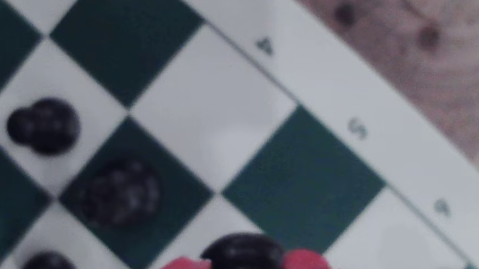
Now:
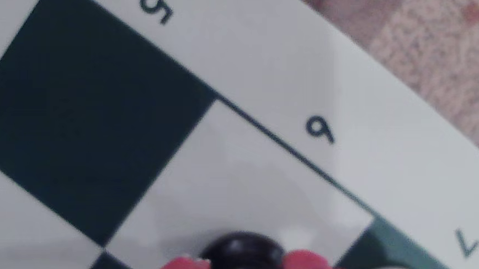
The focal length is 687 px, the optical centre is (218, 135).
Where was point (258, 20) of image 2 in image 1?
[414, 142]
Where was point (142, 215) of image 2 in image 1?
[334, 253]
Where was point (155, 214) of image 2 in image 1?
[342, 253]
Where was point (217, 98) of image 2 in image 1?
[386, 186]
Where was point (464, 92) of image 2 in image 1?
out of view
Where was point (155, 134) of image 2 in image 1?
[349, 204]
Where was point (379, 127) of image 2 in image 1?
[475, 208]
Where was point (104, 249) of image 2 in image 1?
out of view
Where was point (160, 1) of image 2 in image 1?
[360, 126]
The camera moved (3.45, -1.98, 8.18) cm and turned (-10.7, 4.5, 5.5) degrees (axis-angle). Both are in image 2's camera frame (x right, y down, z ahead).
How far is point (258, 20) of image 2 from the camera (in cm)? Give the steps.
In image 1: (414, 142)
Lens distortion: too large to triangulate
Depth ~ 11.7 cm
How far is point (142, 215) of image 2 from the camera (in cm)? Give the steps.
In image 1: (334, 253)
Lens distortion: small
Corrected for the turn = (334, 253) rotated by (10.7, -4.5, -5.5) degrees = (282, 114)
Shift in x = 282 - 142 = 140 px
Pixels from centre = 282 - 218 = 64 px
Depth = (focal length * move right - pixels from centre * move ahead) / shift = (687 * 3.45 - 64 * 8.18) / 140 = (2370.15 - 523.52) / 140 = 1846.63 / 140 = 13.2 cm
